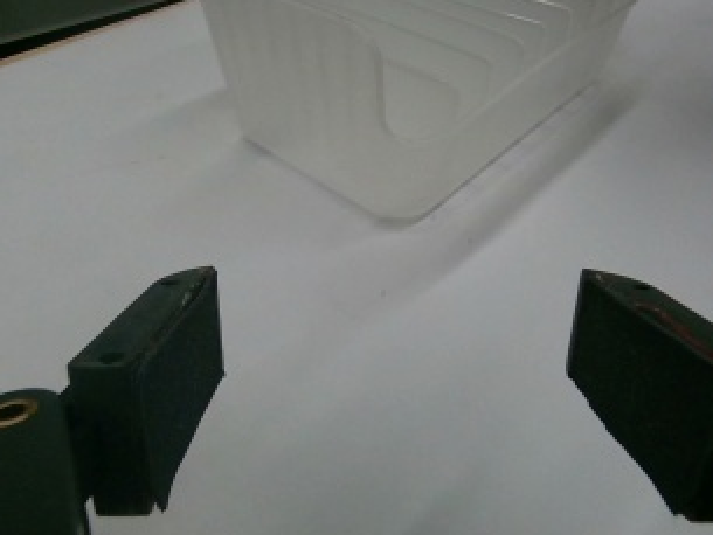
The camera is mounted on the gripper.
Q: Camera distance of the spot at pixel (435, 234)? No need to be exact. Use a full sentence.
A: In this image, the depth of the spot at pixel (435, 234) is roughly 240 millimeters.
Q: How much distance separates the camera from the spot at pixel (604, 153)? No need to be exact. Use a full sentence.
A: The spot at pixel (604, 153) has a depth from the camera of 285 millimeters.
Q: Work out how far the spot at pixel (127, 388) is from the camera's viewpoint. No need to be exact. Use a full sentence.
A: The range from the camera to the spot at pixel (127, 388) is 66 millimeters.
